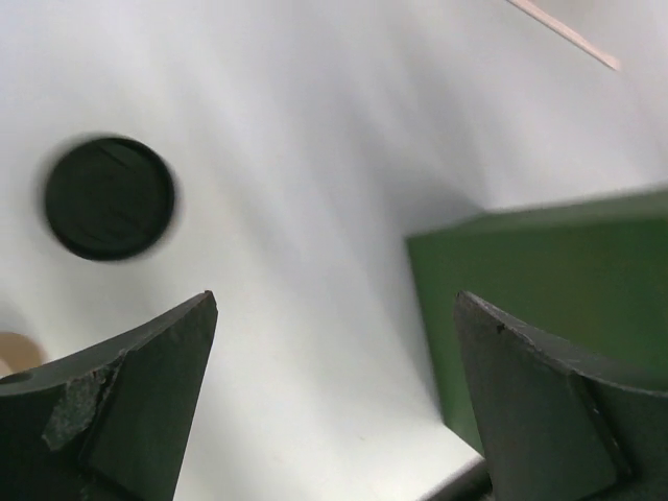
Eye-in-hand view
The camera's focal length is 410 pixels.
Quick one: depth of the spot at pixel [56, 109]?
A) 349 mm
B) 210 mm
A
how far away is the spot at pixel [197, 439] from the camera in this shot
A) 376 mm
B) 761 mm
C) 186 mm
A
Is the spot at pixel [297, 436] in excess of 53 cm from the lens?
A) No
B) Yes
A
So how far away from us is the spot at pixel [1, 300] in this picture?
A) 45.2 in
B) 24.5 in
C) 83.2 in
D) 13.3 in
D
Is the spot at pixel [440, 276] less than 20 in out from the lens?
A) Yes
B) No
A
